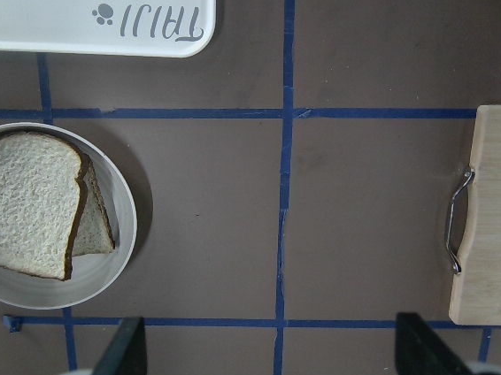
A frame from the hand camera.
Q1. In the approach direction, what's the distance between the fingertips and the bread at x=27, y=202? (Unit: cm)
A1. Approximately 25.0 centimetres.

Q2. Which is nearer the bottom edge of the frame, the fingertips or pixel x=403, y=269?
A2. The fingertips are nearer the bottom of the frame than pixel x=403, y=269.

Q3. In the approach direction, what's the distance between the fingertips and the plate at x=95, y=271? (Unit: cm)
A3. Approximately 28.3 centimetres.

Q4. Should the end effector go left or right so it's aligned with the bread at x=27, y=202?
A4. The answer is left.

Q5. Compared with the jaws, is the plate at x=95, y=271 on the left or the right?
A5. I'd say left.

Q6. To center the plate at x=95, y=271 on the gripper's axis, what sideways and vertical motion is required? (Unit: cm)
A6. The gripper should go 16.8 centimetres left and 7.8 centimetres down.

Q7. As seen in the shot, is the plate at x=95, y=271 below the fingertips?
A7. No.

